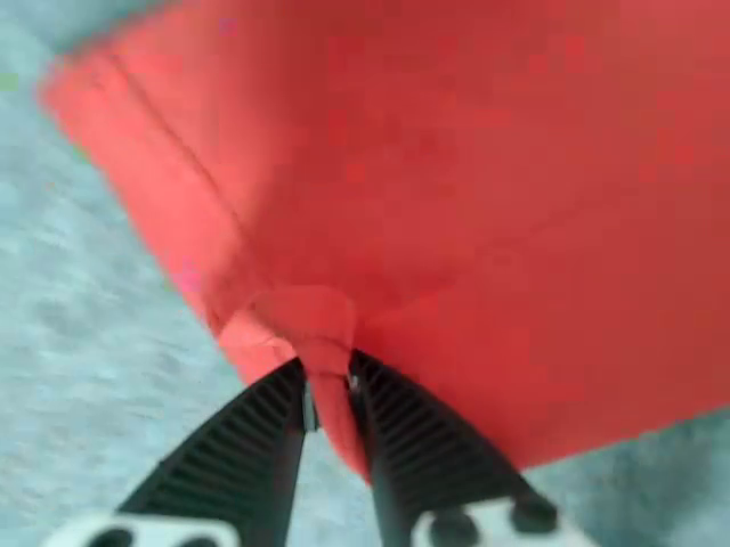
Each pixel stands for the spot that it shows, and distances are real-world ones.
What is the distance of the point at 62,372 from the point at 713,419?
25.3 cm

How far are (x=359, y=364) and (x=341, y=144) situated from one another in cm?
6.4

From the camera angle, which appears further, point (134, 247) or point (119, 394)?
point (119, 394)

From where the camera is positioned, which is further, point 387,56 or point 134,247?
point 134,247

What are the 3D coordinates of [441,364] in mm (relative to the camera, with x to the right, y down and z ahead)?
(26, 30, 169)

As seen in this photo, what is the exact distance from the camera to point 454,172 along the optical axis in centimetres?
15.2

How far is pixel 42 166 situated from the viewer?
162mm

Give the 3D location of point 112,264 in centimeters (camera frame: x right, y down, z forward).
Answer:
(-8.4, -0.3, 17.4)

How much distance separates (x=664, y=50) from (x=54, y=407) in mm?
235

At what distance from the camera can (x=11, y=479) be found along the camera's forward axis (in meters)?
0.21

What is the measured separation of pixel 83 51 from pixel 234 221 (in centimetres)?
6.3

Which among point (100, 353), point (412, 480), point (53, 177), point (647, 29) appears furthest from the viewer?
point (100, 353)

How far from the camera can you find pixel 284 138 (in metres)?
0.15

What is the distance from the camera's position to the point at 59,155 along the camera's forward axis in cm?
16.1

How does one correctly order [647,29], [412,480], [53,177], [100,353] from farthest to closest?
[100,353]
[53,177]
[647,29]
[412,480]

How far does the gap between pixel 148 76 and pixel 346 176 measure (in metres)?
0.06

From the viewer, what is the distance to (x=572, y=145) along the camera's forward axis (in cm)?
15.0

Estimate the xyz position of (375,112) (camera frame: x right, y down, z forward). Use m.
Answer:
(0.004, -0.046, 0.146)

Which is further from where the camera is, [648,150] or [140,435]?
[140,435]

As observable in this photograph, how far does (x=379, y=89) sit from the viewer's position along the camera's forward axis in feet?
0.47

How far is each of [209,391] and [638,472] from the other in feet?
0.59

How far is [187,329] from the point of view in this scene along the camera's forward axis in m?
0.18

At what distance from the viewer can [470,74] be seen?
0.14 meters
